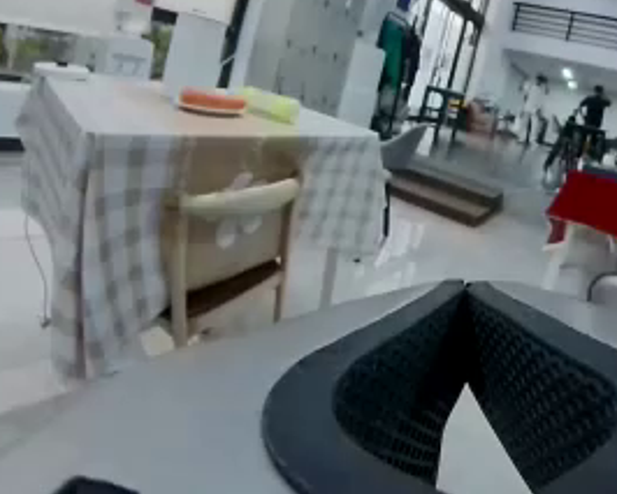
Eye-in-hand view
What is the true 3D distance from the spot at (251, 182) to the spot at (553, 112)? 431.5 centimeters
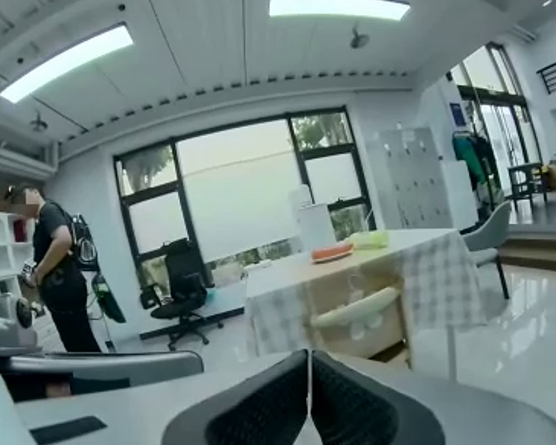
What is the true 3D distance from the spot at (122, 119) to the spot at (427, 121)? 453.7 centimeters
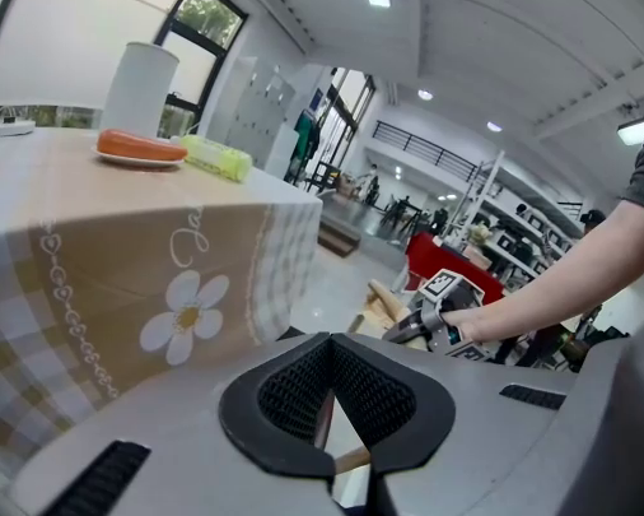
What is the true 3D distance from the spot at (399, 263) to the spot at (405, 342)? 298.7 centimeters
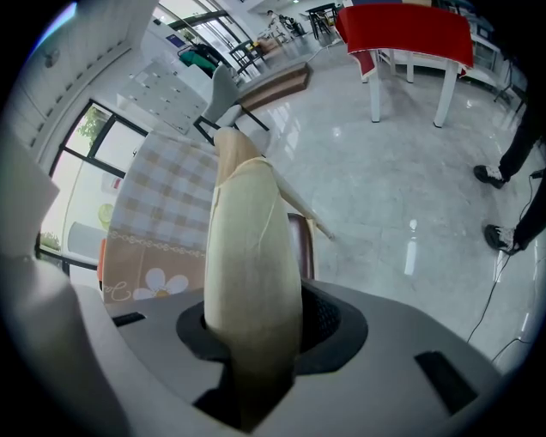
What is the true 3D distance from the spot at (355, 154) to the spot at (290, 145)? 55.0 centimeters
